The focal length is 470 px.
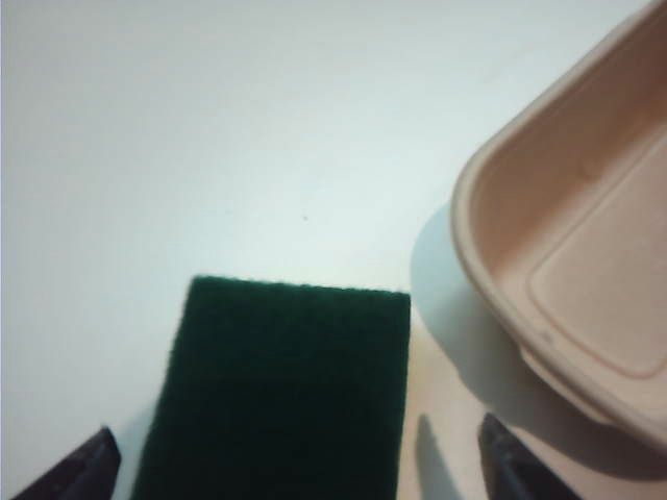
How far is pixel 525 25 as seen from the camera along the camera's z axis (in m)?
0.25

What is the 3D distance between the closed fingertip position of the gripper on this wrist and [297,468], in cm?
3.6

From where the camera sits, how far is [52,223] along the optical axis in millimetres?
197

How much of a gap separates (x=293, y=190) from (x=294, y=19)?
11.3 cm

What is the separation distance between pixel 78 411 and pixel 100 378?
1.2 cm

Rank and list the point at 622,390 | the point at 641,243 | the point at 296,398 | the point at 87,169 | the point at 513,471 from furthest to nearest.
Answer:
the point at 87,169
the point at 641,243
the point at 622,390
the point at 296,398
the point at 513,471

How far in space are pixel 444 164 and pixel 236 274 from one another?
100 mm

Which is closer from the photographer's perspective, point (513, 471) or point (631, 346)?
point (513, 471)

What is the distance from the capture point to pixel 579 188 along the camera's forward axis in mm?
188

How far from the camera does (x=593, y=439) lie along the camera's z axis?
0.15 m

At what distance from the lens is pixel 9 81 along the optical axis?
0.24 metres

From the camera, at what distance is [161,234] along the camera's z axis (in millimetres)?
192

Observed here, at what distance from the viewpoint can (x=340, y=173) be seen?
20.5 cm

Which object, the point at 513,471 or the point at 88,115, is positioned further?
the point at 88,115

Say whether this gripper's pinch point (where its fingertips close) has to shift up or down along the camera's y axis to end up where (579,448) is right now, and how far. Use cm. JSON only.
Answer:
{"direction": "down", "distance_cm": 2.5}

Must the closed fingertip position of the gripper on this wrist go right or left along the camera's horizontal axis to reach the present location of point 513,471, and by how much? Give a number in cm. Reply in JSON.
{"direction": "right", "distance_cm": 3.8}

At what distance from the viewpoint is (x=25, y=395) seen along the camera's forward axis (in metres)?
0.16

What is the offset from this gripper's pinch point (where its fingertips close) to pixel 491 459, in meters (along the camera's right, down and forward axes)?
(0.036, -0.001, -0.011)

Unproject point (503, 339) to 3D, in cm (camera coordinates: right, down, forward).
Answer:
(5.8, 3.1, 16.9)

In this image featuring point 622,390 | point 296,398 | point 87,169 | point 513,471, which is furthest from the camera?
point 87,169

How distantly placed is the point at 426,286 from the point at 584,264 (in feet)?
0.19

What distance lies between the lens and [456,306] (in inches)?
6.91

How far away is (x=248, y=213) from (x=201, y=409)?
87 millimetres

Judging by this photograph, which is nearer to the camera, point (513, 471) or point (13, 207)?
point (513, 471)

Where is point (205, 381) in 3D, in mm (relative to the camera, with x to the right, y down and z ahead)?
(-39, 38, 137)

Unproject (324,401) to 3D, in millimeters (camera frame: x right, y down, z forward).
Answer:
(-5, 42, 133)

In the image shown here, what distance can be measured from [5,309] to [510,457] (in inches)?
7.20
